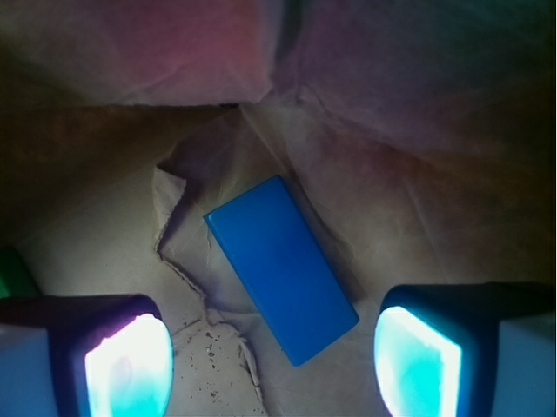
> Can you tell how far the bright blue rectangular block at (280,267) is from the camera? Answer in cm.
11.1 cm.
